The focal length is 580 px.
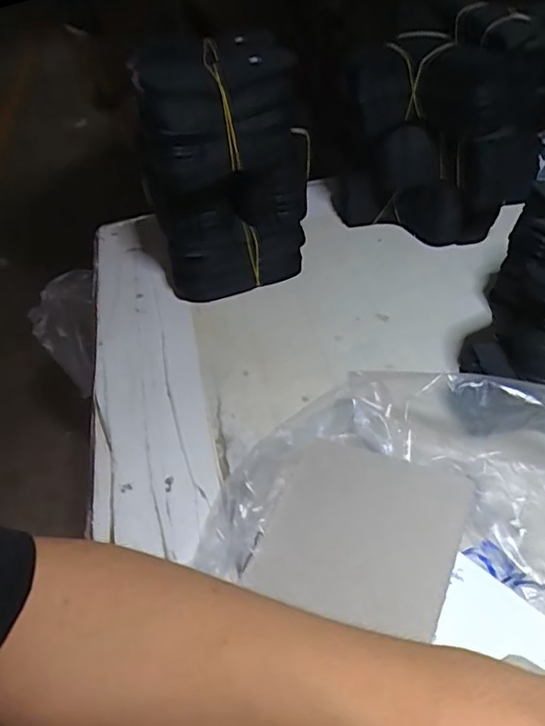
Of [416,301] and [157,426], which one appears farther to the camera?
[416,301]

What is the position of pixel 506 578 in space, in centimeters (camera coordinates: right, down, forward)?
(11.6, 10.7, 28.8)

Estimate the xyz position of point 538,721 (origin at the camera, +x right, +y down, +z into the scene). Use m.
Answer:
(0.079, 0.107, 0.173)

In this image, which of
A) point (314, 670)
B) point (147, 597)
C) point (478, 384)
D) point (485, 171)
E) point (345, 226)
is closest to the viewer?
point (314, 670)

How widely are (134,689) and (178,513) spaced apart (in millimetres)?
134

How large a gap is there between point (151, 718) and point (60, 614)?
0.180ft

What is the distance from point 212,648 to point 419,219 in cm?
40.9

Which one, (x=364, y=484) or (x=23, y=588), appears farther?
(x=364, y=484)

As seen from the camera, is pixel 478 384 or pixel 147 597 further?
pixel 478 384

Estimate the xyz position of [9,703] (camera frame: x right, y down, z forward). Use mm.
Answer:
(-105, 136, 231)

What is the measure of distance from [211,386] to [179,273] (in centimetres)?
11.6

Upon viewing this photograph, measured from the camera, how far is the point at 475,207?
0.479 meters

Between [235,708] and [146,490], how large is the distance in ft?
0.574

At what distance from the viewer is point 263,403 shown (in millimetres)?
395

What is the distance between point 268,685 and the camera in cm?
19.2

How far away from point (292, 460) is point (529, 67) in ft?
1.030

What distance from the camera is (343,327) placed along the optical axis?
440mm

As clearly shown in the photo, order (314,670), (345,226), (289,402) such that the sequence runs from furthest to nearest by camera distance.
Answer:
(345,226), (289,402), (314,670)

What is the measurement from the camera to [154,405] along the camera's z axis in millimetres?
402

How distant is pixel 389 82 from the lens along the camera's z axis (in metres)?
0.436

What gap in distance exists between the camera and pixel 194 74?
0.415 m

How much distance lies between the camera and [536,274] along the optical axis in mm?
293

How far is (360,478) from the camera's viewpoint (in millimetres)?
313
